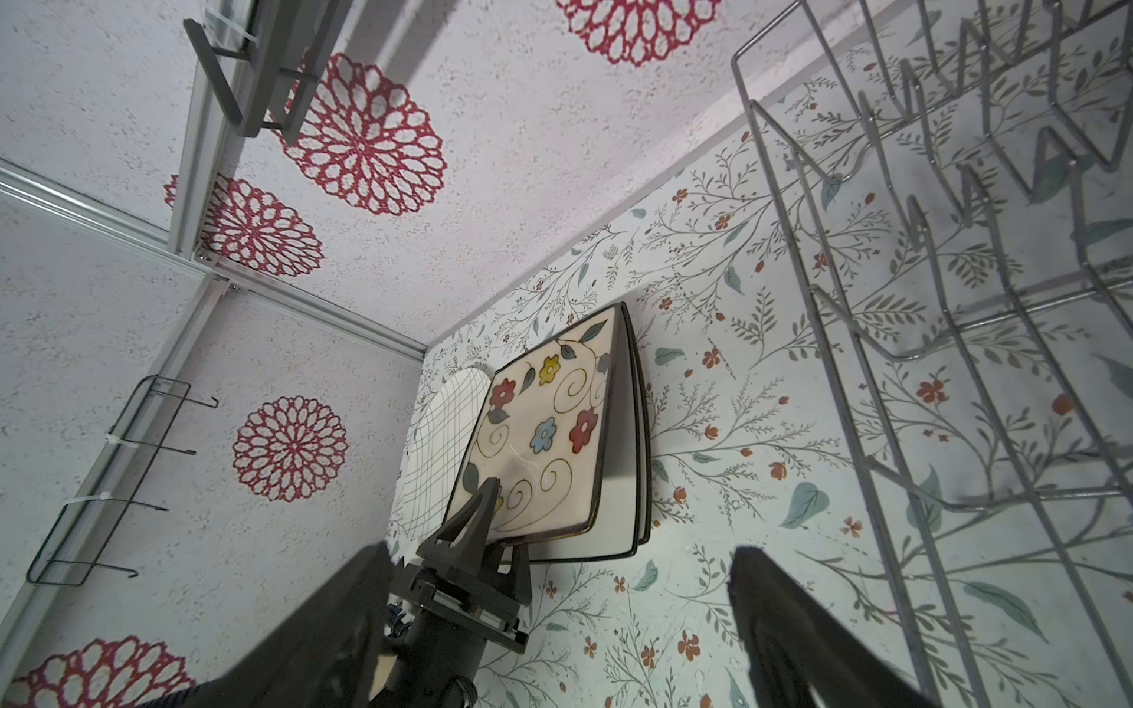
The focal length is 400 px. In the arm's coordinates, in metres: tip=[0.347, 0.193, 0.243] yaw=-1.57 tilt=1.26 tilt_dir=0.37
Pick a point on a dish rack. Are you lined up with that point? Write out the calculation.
Dish rack: pixel (985, 57)
Spot straight below the gripper: (862, 612)
Error right in the picture ≈ 0.191 m
Error up in the picture ≈ 0.285 m
Picture right, in the arm's axes = (cos(yaw), sin(yaw)) = (cos(-1.57), sin(-1.57)) = (0.001, -1.000)
Picture up, in the arm's axes = (-sin(yaw), cos(yaw)) = (1.000, 0.001)
Move = error right × picture right + error up × picture up = 0.191 × (0.001, -1.000) + 0.285 × (1.000, 0.001) = (0.285, -0.191) m
Target = tip + move = (0.347, 0.193) + (0.285, -0.191) = (0.632, 0.002) m
Distance to move = √(0.285² + (-0.191)²) = 0.343 m
Lined up (within 0.02 m)? 0.343 ≥ 0.02, so no
